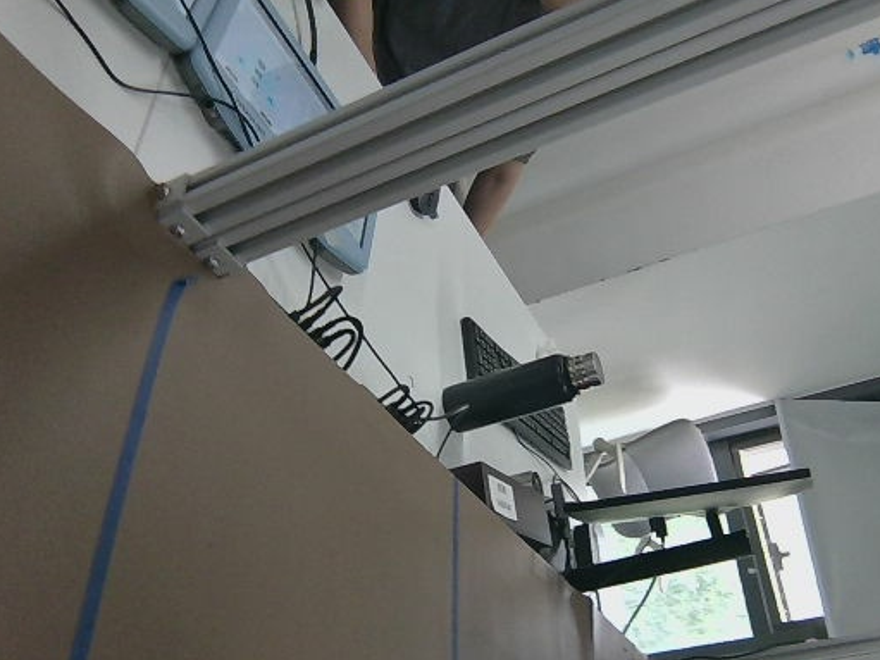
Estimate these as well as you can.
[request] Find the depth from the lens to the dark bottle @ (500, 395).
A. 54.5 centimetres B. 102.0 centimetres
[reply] B.
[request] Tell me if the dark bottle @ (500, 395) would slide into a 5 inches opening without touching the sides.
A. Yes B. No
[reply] A.
